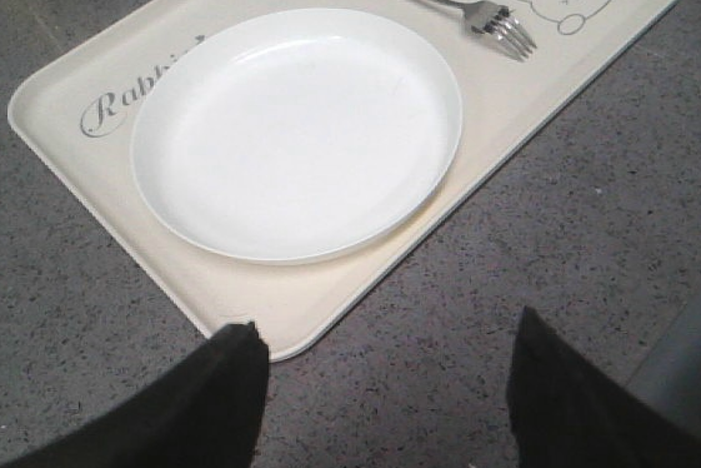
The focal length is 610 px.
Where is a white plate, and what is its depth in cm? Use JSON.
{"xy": [303, 130], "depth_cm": 35.9}
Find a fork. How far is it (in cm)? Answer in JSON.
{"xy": [491, 18], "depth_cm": 38.2}
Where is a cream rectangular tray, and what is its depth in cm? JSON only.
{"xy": [582, 5], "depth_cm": 40.1}
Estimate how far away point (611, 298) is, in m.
0.291
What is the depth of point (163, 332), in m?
0.300
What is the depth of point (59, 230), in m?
0.339
